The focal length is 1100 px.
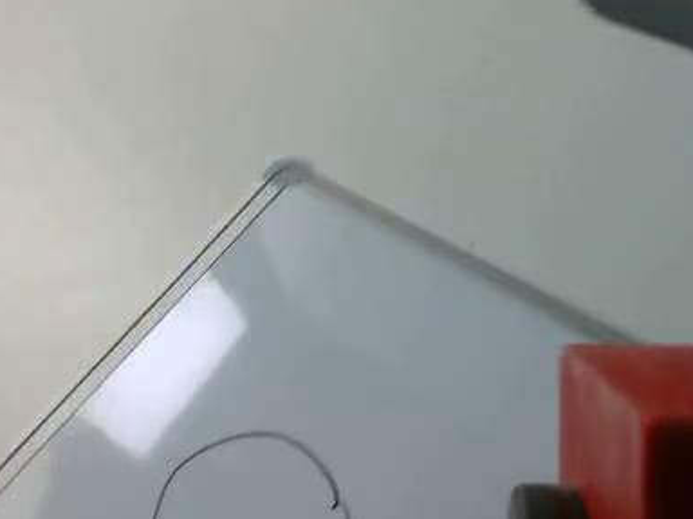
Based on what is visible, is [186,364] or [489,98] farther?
[489,98]

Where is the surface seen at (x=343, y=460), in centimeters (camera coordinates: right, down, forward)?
(-0.1, 9.9, 53.6)

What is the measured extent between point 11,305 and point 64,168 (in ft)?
0.322

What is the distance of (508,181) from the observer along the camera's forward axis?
2.010 feet

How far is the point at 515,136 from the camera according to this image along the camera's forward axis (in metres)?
0.629

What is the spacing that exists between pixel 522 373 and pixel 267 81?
26.4cm

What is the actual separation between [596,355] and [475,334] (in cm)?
44.2

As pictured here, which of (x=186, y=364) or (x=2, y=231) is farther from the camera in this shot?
(x=2, y=231)

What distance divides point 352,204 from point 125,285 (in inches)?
5.37

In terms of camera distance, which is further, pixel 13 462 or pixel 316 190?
pixel 316 190

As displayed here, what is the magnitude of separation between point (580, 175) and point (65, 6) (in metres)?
0.384

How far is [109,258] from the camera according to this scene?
2.105 ft

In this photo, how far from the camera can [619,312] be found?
55.1 cm

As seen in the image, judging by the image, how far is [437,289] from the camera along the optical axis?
0.579 m

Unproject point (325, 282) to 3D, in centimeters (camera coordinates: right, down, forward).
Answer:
(-1.1, 1.2, 59.6)

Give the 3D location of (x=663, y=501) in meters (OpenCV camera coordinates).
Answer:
(0.024, 0.018, 0.083)

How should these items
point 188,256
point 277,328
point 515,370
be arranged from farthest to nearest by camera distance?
point 188,256 > point 277,328 > point 515,370

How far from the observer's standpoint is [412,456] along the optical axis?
52.9 cm

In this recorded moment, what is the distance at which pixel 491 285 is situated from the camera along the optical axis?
1.880 feet

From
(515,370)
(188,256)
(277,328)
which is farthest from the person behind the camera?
(188,256)

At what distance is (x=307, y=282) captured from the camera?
1.964 feet

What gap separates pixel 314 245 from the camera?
0.611 m

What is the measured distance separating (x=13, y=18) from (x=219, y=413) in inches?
14.20
